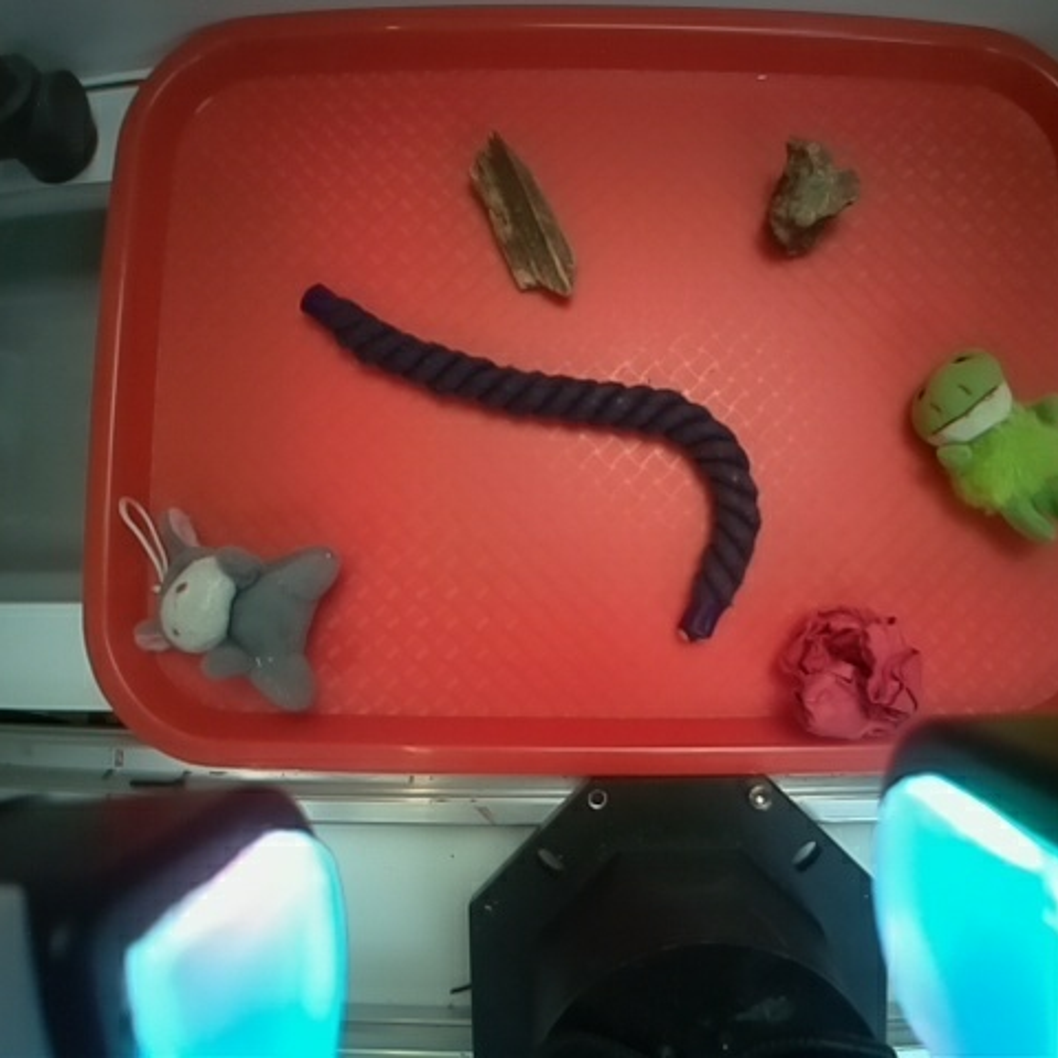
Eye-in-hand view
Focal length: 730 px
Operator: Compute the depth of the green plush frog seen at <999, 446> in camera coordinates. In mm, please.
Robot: I'd say 267 millimetres.
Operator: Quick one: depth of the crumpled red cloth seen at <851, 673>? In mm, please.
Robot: 263 millimetres.
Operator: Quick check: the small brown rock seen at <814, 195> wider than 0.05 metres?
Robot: no
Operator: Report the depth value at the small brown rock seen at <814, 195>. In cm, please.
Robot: 26.5 centimetres.
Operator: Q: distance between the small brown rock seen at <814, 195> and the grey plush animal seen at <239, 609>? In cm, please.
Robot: Looks like 25.8 centimetres.
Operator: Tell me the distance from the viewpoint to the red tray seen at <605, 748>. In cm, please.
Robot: Approximately 26.0 centimetres.
